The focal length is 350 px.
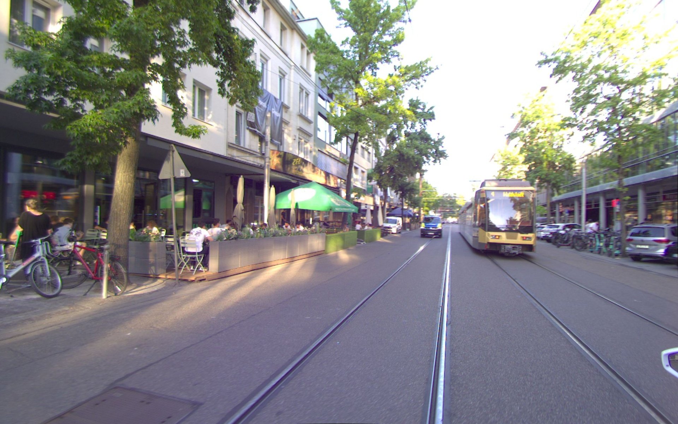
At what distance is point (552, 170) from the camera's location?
30797mm

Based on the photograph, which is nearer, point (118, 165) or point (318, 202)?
point (118, 165)

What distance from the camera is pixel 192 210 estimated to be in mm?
17071

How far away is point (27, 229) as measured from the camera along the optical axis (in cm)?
662

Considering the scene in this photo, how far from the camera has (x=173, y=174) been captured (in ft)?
25.7

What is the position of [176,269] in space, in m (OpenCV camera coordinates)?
(-3.94, 1.25, 8.27)

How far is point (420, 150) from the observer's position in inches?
1345

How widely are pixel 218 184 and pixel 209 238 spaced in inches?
355

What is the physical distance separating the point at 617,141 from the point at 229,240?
19033 millimetres

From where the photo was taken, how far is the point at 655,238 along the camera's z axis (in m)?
14.5

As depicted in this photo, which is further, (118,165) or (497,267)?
(497,267)

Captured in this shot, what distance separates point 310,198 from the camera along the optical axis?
16921 millimetres

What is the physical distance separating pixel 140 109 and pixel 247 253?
4725mm

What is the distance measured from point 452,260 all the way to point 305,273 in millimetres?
5822

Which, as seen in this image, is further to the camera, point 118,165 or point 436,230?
point 436,230

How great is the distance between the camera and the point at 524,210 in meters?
18.9

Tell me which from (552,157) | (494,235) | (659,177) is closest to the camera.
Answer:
(494,235)

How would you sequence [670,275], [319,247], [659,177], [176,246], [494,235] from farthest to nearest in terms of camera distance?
[659,177]
[319,247]
[494,235]
[670,275]
[176,246]

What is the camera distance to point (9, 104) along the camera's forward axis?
7.31 m

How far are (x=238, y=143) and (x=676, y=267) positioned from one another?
19153mm

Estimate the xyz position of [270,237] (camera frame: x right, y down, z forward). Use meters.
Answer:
(-2.28, 0.71, 11.18)

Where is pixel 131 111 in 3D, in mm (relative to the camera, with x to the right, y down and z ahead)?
(-4031, -1910, 6688)

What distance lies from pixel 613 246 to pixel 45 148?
24652 mm
